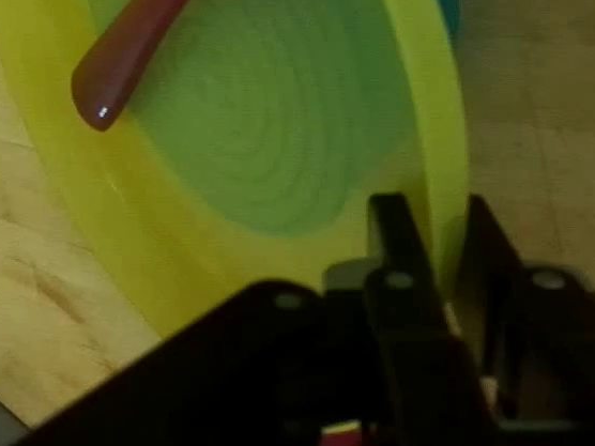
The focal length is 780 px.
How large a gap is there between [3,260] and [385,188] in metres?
0.31

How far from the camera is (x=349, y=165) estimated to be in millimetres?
205

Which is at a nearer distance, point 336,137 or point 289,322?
point 289,322

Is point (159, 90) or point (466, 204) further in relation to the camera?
point (159, 90)

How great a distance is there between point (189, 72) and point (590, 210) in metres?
0.12

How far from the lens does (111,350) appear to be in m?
0.40

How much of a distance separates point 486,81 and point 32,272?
291 millimetres

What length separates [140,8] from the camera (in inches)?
8.71

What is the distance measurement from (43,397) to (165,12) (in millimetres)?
316

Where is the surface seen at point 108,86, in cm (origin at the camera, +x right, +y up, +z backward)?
(-5.7, 4.2, -23.5)

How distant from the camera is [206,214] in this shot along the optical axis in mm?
262

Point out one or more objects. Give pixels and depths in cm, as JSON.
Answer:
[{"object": "yellow plate", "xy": [42, 5], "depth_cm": 25.4}]

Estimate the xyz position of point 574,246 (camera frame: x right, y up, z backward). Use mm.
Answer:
(73, -6, -212)

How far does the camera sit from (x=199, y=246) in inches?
10.47

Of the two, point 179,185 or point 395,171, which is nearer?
point 395,171

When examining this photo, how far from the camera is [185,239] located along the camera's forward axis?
0.879ft

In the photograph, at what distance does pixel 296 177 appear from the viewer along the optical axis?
0.23m

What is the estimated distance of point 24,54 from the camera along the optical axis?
0.26 metres
